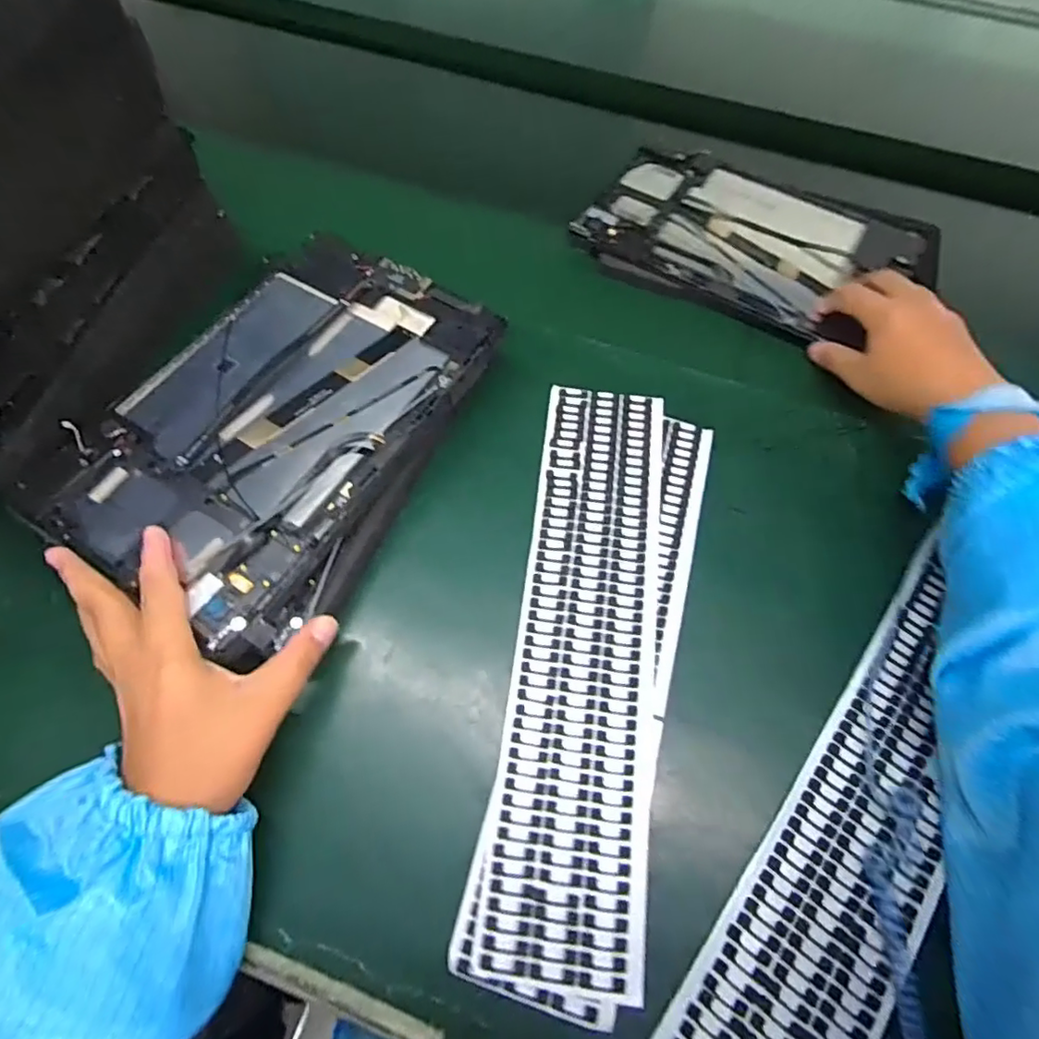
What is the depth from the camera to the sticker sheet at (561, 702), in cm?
31.0
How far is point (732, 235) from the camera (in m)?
0.442
